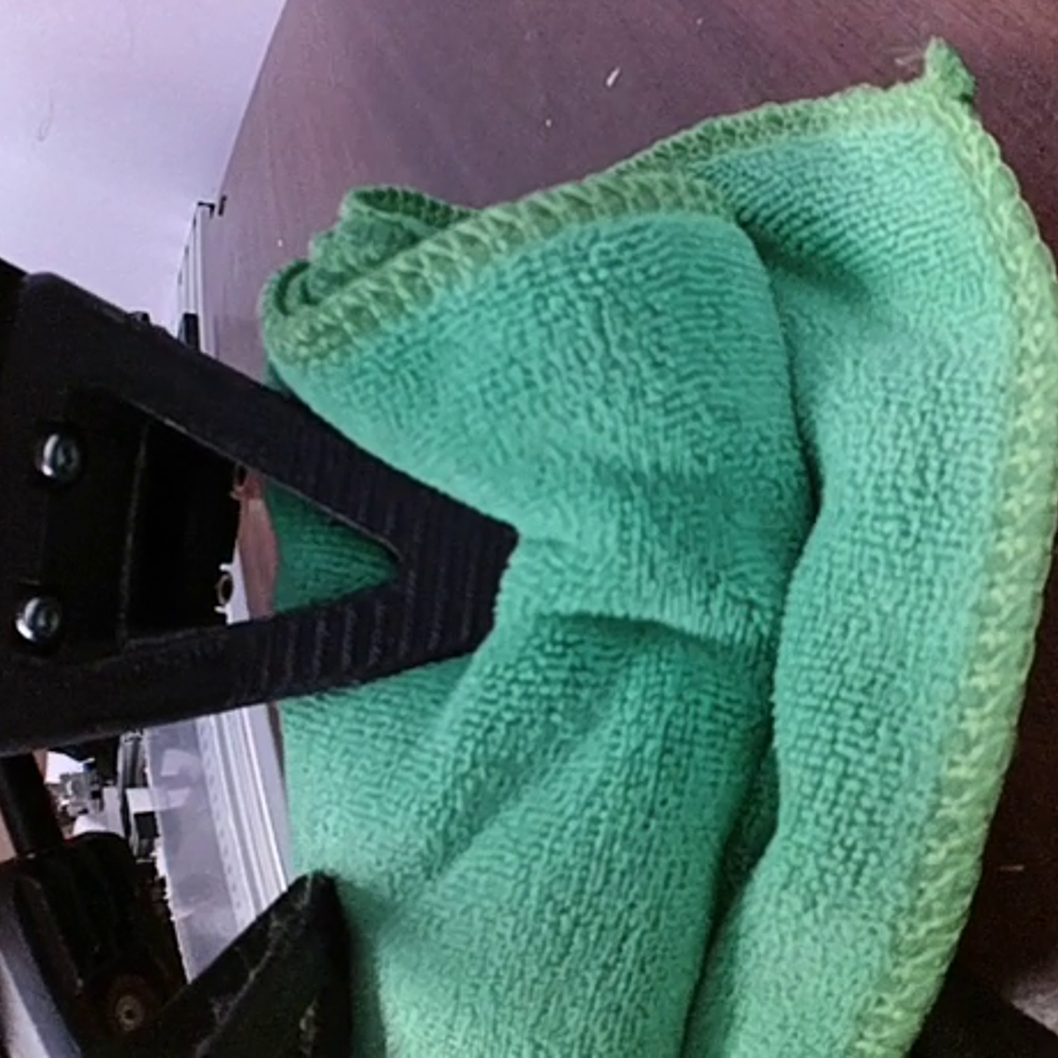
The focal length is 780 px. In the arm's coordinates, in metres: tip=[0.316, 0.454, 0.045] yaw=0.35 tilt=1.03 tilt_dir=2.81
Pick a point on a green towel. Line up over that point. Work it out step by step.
Green towel: pixel (750, 367)
Where the gripper would land: (581, 918)
Offset right in the picture ≈ 0.031 m
Offset up in the picture ≈ 0.064 m
Picture right, in the arm's axes = (cos(yaw), sin(yaw)) = (cos(0.35), sin(0.35)) = (0.939, 0.343)
Picture up, in the arm's axes = (-sin(yaw), cos(yaw)) = (-0.343, 0.939)
Move = offset right * picture right + offset up * picture up = 0.031 * (0.939, 0.343) + 0.064 * (-0.343, 0.939) = (0.007, 0.071) m
New position = tip + move = (0.316, 0.454) + (0.007, 0.071) = (0.323, 0.525) m
Distance to move = sqrt(0.007^2 + 0.071^2) = 0.071 m
Lined up to begin with (within 0.02 m)? 0.071 >= 0.02, so no
